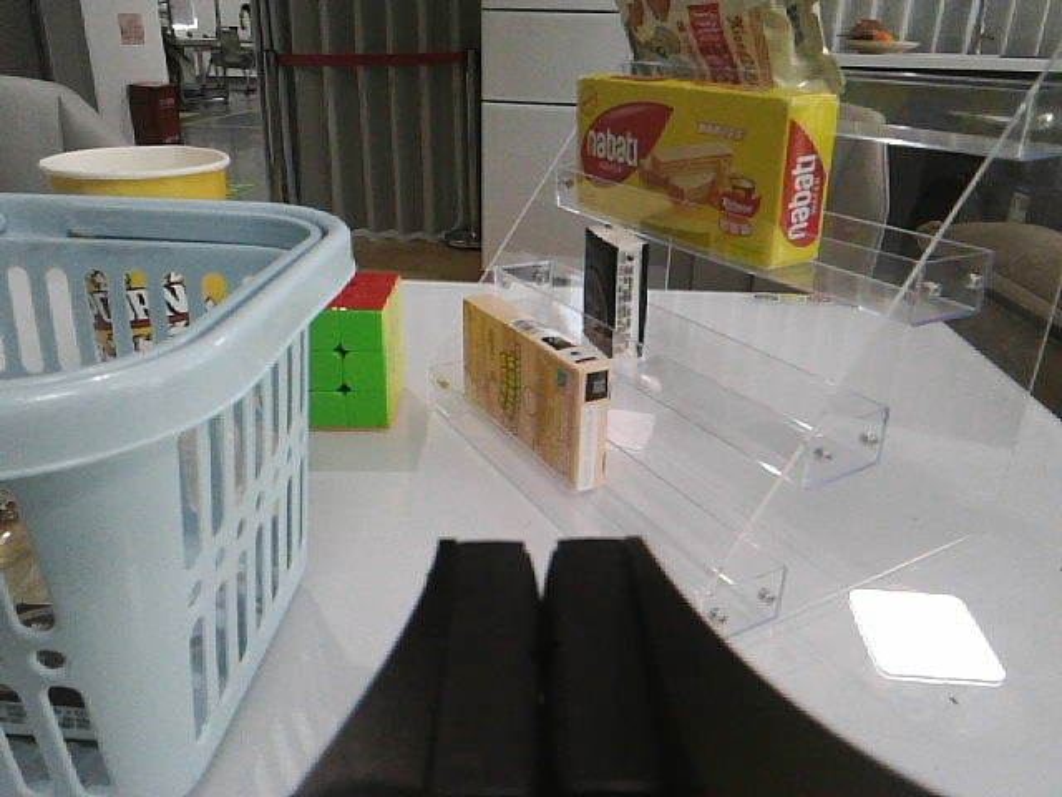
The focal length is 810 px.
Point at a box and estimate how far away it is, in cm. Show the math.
Location: (706, 165)
Edges: (694, 244), (709, 83)
Size in pixels = sqrt((709 - 694)^2 + (244 - 83)^2) = 162 px
Actual size: about 9.1 cm
Distance = focal length * actual size / size in pixels = 810 * 9.1 / 162 = 45.5 cm
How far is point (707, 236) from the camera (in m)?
0.49
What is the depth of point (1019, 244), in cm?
39.4
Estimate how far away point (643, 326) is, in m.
0.52
